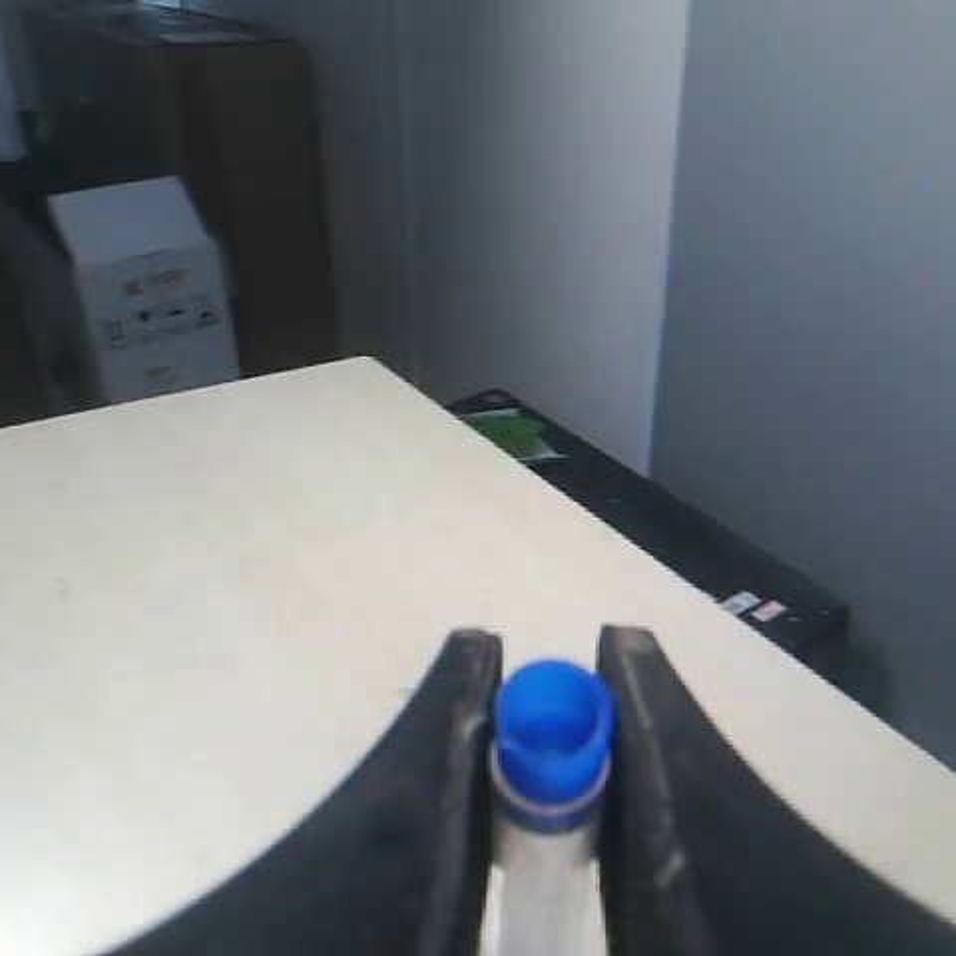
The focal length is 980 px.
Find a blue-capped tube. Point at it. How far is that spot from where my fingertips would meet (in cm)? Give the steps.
Where the fingertips would meet: pixel (550, 698), depth ≈ 12.0 cm
Blue-capped tube: pixel (554, 708), depth ≈ 10.1 cm
Ahead = object depth - fingertip depth = 10.1 - 12.0 = -1.9 cm
Right of the fingertips ≈ 0.0 cm
Down from the fingertips ≈ -0.4 cm
Total distance = √(ahead² + right² + down²) = √((-1.9)² + 0.0² + (-0.4)²) = 1.9 cm
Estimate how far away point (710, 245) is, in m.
0.970
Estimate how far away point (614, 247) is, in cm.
110.5
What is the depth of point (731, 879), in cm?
6.8
